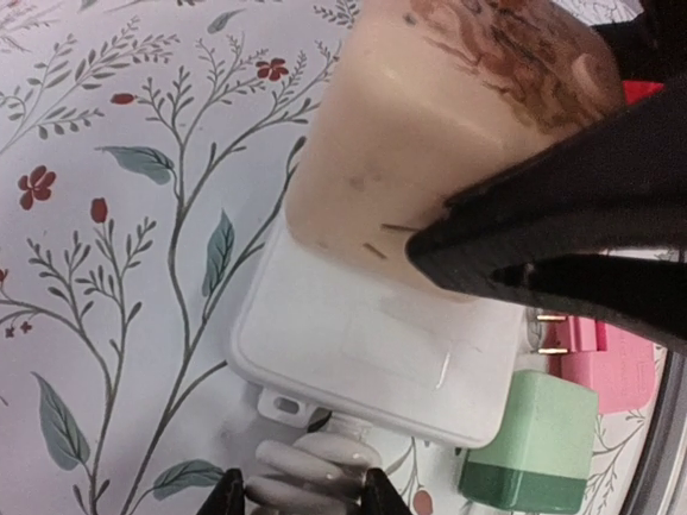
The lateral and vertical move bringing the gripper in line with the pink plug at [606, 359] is 12.0 cm to the right and 0.5 cm up.
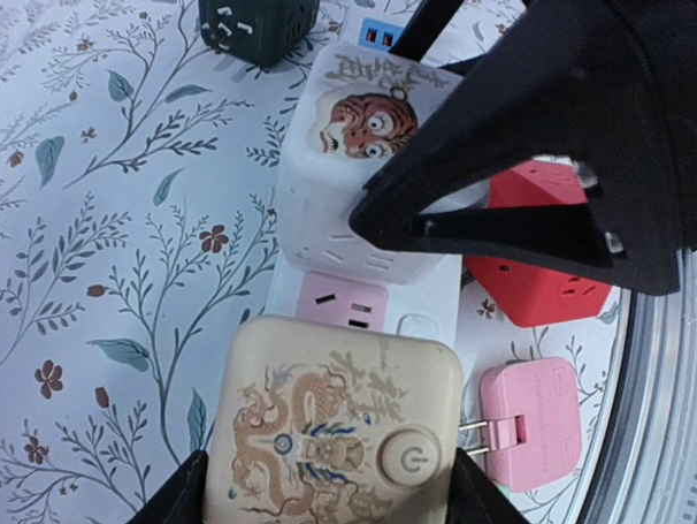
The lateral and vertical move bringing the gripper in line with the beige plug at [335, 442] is 0.2 cm to the right and 2.1 cm up.
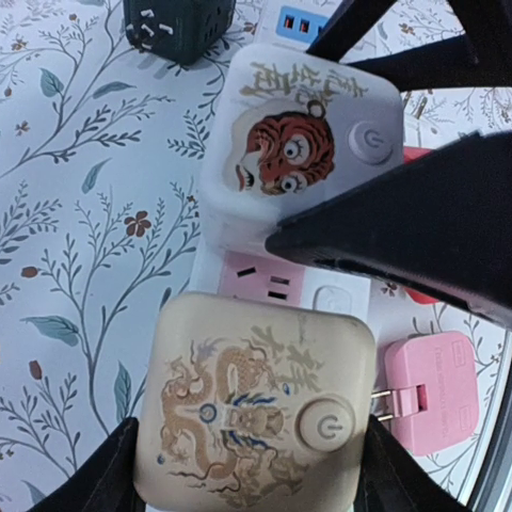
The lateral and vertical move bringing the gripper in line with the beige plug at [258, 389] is 0.2 cm to the right and 2.5 cm up.
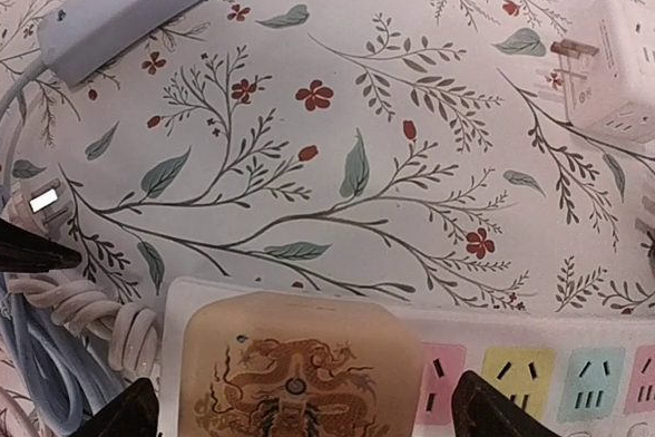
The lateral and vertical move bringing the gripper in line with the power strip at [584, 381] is 12.0 cm to the right and 3.2 cm down.
